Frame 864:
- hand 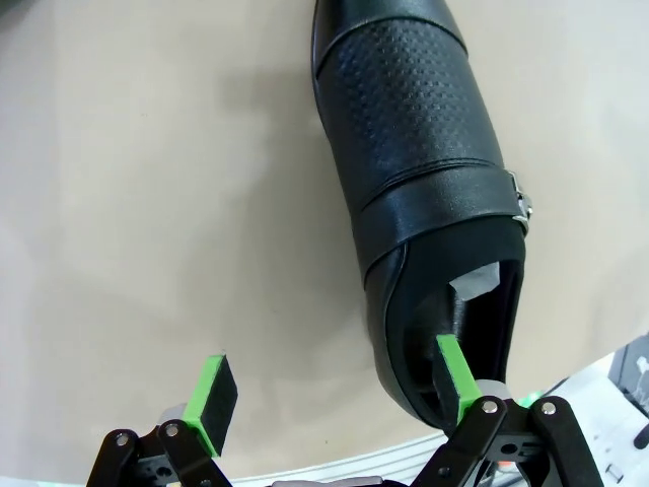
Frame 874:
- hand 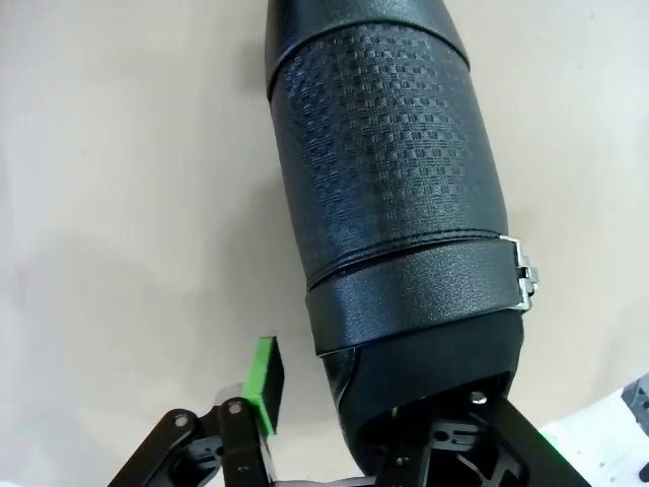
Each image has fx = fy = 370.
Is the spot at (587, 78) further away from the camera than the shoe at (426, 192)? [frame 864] Yep.
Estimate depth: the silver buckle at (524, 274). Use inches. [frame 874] 4.3
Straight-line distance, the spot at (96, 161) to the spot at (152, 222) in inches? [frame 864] 2.0
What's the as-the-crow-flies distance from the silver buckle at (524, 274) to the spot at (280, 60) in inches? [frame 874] 4.3
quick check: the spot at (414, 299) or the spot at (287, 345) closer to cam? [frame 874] spot at (414, 299)
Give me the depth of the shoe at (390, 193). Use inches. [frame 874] 4.0
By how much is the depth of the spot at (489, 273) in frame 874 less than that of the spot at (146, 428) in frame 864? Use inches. 5.6
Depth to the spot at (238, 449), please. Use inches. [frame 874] 3.3
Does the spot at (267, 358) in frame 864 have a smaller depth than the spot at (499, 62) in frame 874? Nope.
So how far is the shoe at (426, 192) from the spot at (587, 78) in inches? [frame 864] 8.5
